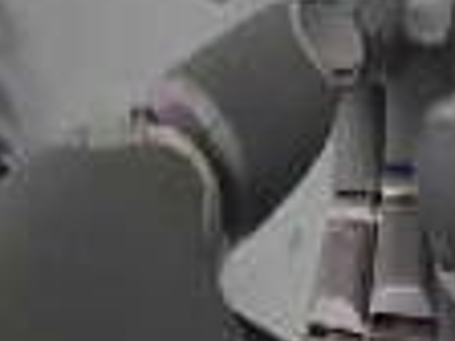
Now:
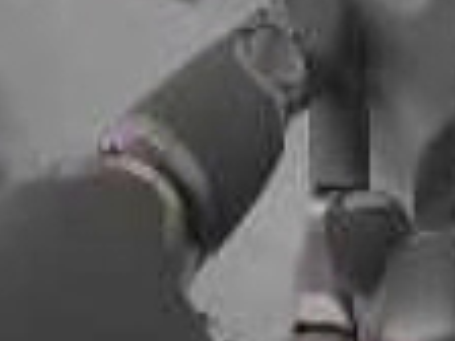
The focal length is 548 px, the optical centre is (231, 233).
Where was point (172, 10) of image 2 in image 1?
[200, 3]
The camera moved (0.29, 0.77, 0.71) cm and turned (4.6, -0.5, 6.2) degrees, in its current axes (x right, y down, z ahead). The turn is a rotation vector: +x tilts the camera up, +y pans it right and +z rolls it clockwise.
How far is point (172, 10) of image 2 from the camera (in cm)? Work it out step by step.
In image 1: (200, 3)
Lens distortion: too large to triangulate
Depth ~ 13.1 cm
